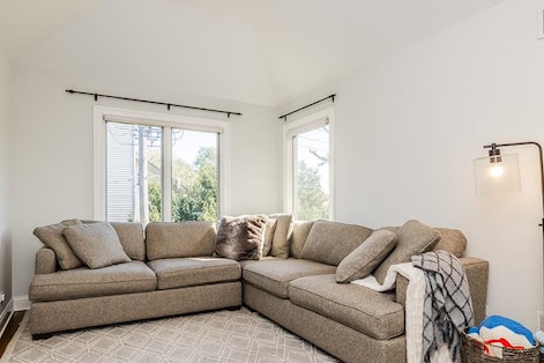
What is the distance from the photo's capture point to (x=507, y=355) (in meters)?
1.80

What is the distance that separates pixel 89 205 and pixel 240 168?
1.87 m

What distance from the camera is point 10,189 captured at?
354cm

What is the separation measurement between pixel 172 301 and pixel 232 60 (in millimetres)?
2880

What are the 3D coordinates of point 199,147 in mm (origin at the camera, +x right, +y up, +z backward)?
(-934, 429, -4745)

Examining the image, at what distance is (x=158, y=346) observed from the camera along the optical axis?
8.69 feet

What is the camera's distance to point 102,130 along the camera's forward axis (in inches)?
162

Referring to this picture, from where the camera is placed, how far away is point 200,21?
13.4 feet

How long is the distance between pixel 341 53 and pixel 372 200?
1506mm

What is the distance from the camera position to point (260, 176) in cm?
503

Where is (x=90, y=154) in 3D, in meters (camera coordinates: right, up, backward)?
(-1.99, 0.29, -4.04)

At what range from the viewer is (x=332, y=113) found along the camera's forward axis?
4.20m

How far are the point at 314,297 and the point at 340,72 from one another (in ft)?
8.19

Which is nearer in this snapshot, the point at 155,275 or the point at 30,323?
the point at 30,323

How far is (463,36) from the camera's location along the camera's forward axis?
2865 millimetres

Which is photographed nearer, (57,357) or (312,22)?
(57,357)

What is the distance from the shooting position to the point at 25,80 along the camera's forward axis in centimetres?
380

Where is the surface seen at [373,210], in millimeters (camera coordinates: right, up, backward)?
(1001, -296, -3626)

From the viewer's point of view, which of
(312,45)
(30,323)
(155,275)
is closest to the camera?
(30,323)

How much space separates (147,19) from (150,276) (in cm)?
262

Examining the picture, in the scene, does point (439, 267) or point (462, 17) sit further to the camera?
point (462, 17)

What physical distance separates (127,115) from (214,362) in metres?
2.99

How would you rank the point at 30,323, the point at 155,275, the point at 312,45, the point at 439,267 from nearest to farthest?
the point at 439,267, the point at 30,323, the point at 155,275, the point at 312,45
